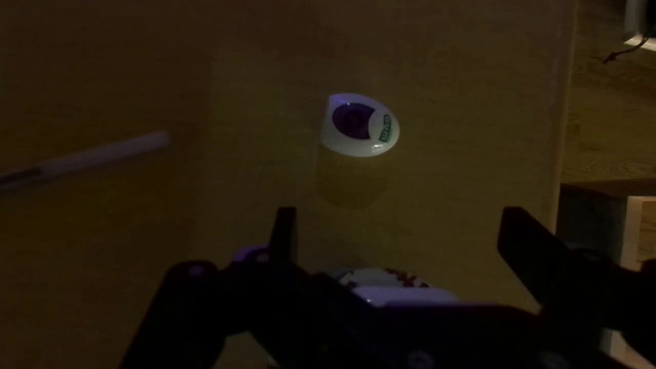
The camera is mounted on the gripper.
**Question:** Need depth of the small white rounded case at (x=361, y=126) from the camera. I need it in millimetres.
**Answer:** Approx. 238 mm.

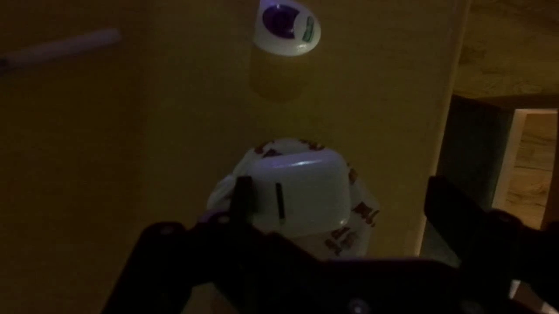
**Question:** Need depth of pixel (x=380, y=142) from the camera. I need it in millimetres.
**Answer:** Approx. 275 mm.

